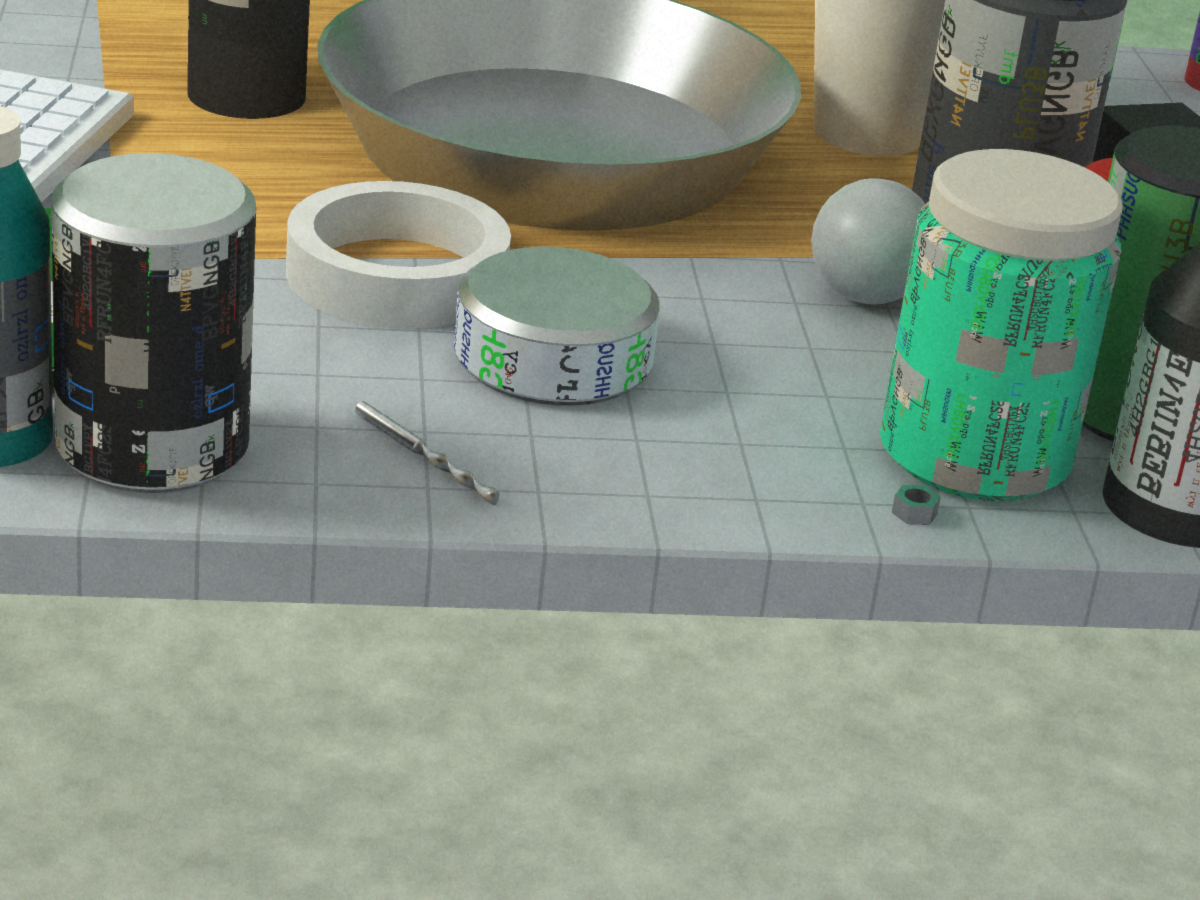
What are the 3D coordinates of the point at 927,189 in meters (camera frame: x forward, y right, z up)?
(1.208, 0.159, 0.126)

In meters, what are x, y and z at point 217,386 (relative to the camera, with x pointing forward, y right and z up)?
(0.925, -0.142, 0.024)

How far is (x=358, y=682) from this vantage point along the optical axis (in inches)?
92.07

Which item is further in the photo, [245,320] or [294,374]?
[294,374]

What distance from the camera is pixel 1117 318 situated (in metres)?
1.021

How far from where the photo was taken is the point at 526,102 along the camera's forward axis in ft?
4.234

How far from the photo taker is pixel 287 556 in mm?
925

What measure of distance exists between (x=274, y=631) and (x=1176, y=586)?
153.0 centimetres

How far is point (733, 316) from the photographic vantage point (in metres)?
1.113

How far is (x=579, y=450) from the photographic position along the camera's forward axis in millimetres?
998

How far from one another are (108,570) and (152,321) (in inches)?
3.78

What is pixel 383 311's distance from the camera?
42.02 inches

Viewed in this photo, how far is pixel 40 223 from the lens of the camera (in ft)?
2.996

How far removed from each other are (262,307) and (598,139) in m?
0.251

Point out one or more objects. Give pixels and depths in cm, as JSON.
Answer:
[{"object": "nut", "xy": [916, 504], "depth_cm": 97.1}, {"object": "can", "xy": [556, 325], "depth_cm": 101.3}]

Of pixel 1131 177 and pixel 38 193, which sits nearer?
pixel 1131 177

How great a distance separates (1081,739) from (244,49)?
4.564ft

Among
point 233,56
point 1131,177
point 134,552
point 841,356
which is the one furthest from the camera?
point 233,56
